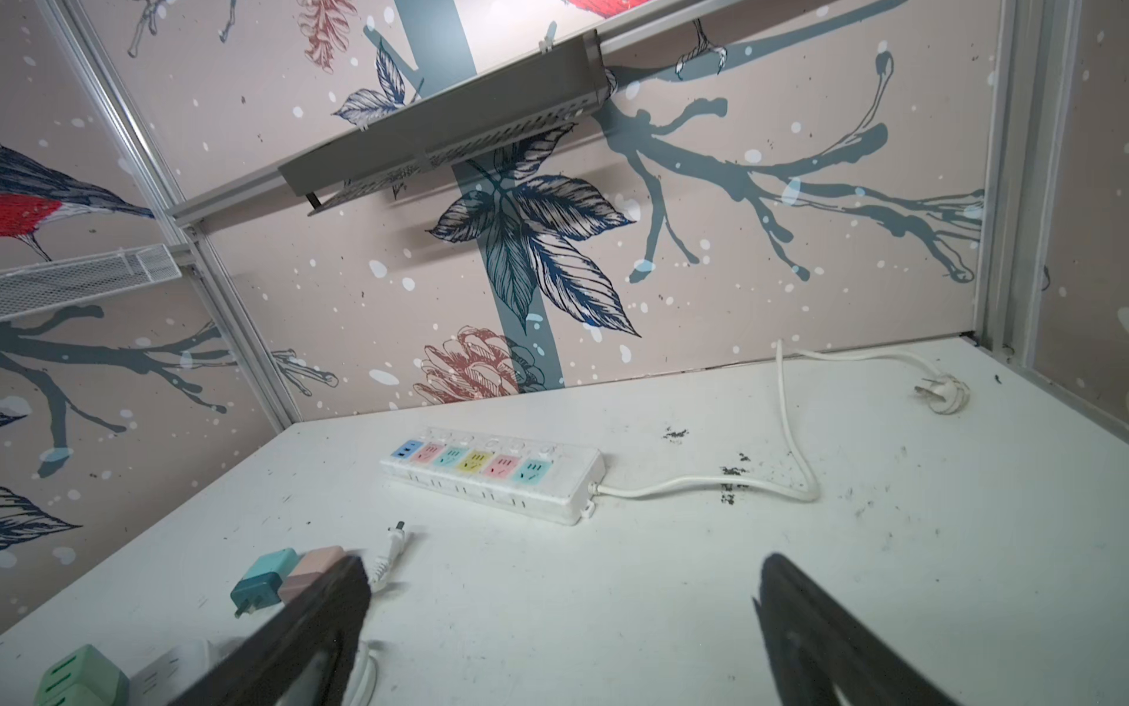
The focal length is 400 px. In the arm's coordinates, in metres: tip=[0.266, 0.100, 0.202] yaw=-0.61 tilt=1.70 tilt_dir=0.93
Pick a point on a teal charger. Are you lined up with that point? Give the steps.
Teal charger: at (256, 589)
Where the gripper would land if lowered straight down: below the image
Offset right in the image ~ -0.344 m
Offset up in the image ~ 0.218 m
Image right, in the arm's axes = (cos(yaw), sin(yaw)) = (cos(-0.61), sin(-0.61)) = (0.820, -0.573)
Image up, in the arm's axes = (-sin(yaw), cos(yaw)) = (0.573, 0.820)
Move = offset right * image right + offset up * image up = -0.344 * (0.820, -0.573) + 0.218 * (0.573, 0.820) = (-0.157, 0.376) m
Target = tip + move = (0.266, 0.100) + (-0.157, 0.376) = (0.109, 0.476) m
Length of the move = sqrt((-0.157)**2 + 0.376**2) = 0.407 m
Lined up (within 0.02 m)? 0.407 >= 0.02, so no
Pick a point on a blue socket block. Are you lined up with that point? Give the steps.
Blue socket block: at (535, 469)
Where the gripper would land if lowered straight down: below the image
Offset right in the image ~ -0.066 m
Offset up in the image ~ 0.282 m
Image right, in the arm's axes = (cos(yaw), sin(yaw)) = (cos(-0.61), sin(-0.61)) = (0.820, -0.573)
Image up, in the arm's axes = (-sin(yaw), cos(yaw)) = (0.573, 0.820)
Move = offset right * image right + offset up * image up = -0.066 * (0.820, -0.573) + 0.282 * (0.573, 0.820) = (0.107, 0.269) m
Target = tip + move = (0.266, 0.100) + (0.107, 0.269) = (0.373, 0.369) m
Length of the move = sqrt(0.107**2 + 0.269**2) = 0.289 m
Lined up (within 0.02 m)? 0.289 >= 0.02, so no
